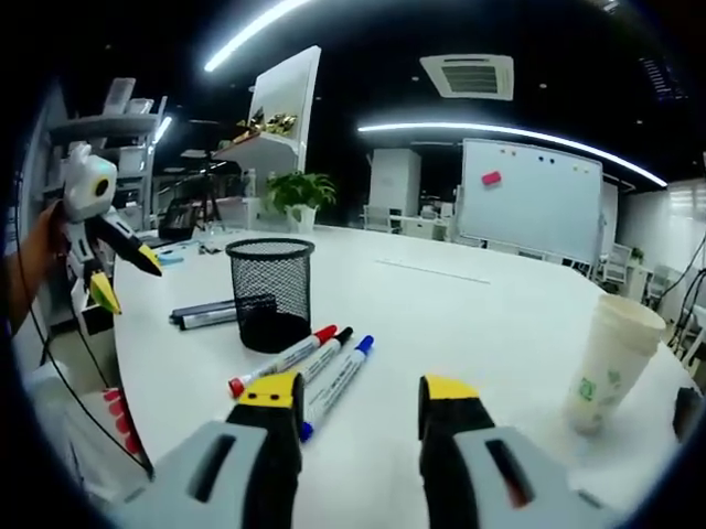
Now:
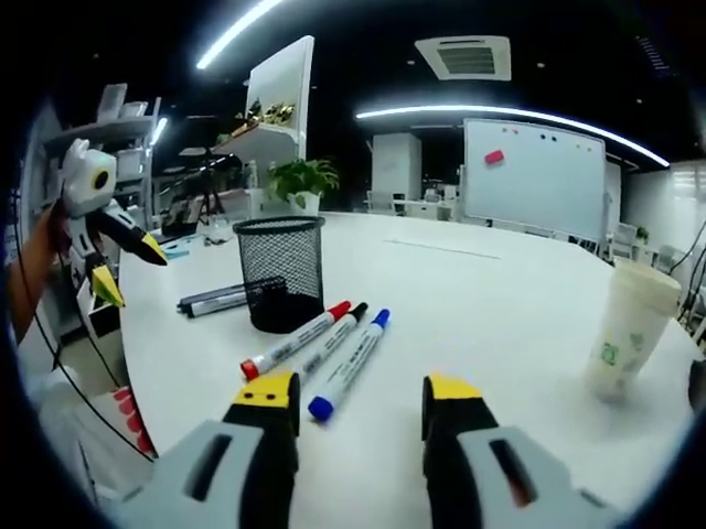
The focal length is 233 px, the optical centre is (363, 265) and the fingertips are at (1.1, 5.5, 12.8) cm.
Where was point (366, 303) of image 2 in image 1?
[352, 328]
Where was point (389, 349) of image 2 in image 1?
[371, 376]
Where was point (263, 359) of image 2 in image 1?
[250, 379]
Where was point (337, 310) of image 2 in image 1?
[323, 333]
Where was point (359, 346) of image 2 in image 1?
[340, 372]
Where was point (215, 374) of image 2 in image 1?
[204, 389]
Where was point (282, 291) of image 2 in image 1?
[271, 309]
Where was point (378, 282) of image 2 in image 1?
[367, 304]
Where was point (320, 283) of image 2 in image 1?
[308, 305]
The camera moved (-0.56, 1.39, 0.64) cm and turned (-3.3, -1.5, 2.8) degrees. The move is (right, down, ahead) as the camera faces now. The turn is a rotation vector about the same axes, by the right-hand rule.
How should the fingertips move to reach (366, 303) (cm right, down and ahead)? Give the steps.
Match in image 1: (352, 328)
Lens distortion: too large to triangulate
Depth by eye ≈ 24.2 cm
Right of the camera = (x − centre x) × depth ÷ focal length = (366 − 363) × 24.2 ÷ 233 = 0.3 cm
Down from the camera = (y − centre y) × depth ÷ focal length = (303 − 265) × 24.2 ÷ 233 = 3.9 cm
From the fingertips = (right, down, depth) − fingertips = (0.3, 3.9, 24.2) − (1.1, 5.5, 12.8) = (-0.8, -1.6, 11.4) cm
Between the fingers? no
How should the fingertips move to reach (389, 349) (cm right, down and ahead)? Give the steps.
Match in image 1: (371, 376)
Lens distortion: too large to triangulate
Depth by eye ≈ 18.3 cm
Right of the camera ≈ 2.2 cm
Down from the camera ≈ 7.0 cm
From the fingertips = (right, down, depth) − fingertips = (2.2, 7.0, 18.3) − (1.1, 5.5, 12.8) = (1.1, 1.5, 5.5) cm
Between the fingers? no
